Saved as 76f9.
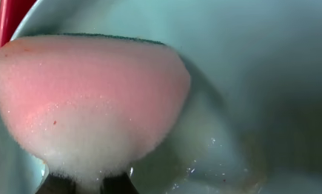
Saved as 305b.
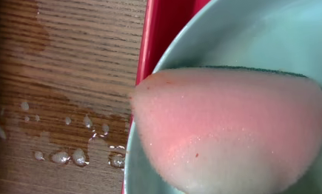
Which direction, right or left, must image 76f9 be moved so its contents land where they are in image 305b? right
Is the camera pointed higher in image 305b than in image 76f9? yes
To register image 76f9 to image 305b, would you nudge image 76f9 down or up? down
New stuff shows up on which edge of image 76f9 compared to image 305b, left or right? right
